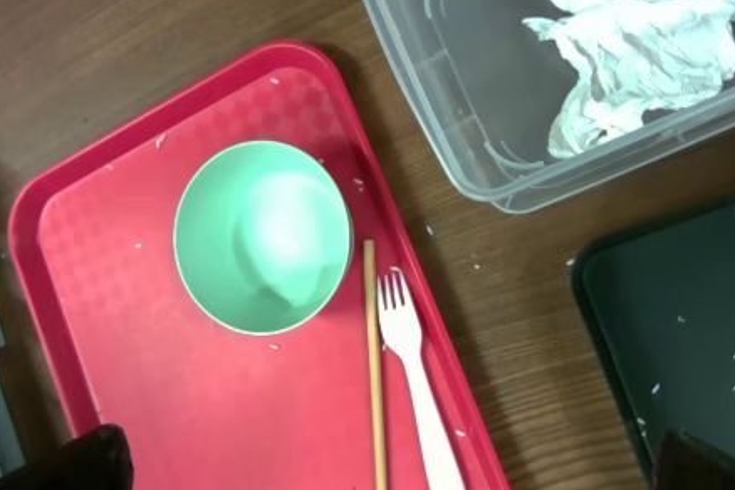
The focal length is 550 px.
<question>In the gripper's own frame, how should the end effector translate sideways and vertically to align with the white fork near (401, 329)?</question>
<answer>0.6 cm to the right; 12.0 cm down</answer>
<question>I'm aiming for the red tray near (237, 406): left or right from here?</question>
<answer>left</answer>
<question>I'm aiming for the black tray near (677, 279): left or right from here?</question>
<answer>right</answer>
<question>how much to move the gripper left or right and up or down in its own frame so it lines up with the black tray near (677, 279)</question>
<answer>16.8 cm to the right; 7.6 cm down</answer>
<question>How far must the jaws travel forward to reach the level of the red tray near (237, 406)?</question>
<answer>23.8 cm</answer>
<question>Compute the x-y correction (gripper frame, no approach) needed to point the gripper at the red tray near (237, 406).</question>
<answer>11.2 cm to the left; 19.2 cm down</answer>
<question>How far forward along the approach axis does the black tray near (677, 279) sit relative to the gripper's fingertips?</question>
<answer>21.5 cm</answer>
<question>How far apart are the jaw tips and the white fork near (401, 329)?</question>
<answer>25.8 cm</answer>
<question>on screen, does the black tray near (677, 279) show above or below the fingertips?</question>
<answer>above</answer>
